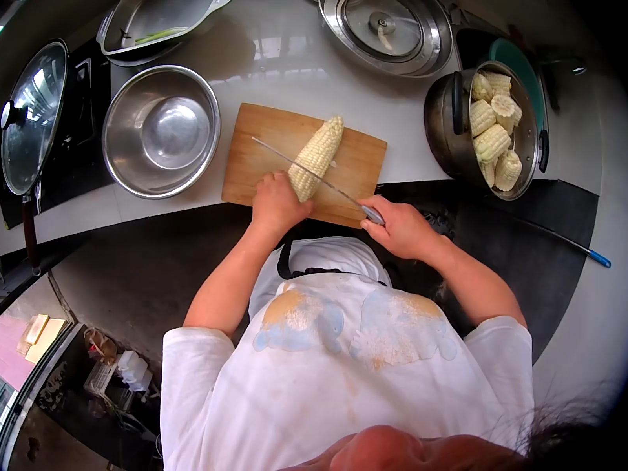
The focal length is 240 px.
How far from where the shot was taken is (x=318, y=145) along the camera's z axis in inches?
15.65

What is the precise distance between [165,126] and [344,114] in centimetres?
37.9

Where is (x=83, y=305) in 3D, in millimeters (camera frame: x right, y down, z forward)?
(-2049, 648, 1340)

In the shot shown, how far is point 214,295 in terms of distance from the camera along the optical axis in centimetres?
31.8

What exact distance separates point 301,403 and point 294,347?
0.192ft

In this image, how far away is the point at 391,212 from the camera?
1.072ft

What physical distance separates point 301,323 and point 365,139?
378mm

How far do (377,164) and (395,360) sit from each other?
385mm

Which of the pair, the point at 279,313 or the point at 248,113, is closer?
the point at 279,313

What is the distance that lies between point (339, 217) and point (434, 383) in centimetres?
38.0

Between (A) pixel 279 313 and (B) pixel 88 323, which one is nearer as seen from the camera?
(A) pixel 279 313

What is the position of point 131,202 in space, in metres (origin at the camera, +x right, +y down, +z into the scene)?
(-0.420, -0.078, 0.437)

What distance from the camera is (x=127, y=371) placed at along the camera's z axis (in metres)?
1.267

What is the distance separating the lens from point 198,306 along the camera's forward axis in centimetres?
31.7

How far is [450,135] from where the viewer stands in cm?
39.9

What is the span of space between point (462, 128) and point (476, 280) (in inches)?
9.43

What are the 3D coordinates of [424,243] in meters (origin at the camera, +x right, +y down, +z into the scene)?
(0.157, 0.011, 0.315)

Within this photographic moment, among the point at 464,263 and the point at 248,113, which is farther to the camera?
the point at 248,113

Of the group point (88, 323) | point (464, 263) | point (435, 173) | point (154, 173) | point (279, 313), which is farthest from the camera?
point (88, 323)

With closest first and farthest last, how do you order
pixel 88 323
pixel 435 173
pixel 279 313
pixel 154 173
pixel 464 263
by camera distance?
pixel 279 313
pixel 464 263
pixel 154 173
pixel 435 173
pixel 88 323

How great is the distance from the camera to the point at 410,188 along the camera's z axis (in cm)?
134.4

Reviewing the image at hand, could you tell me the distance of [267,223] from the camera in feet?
1.162

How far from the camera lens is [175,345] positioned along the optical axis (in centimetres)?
25.8
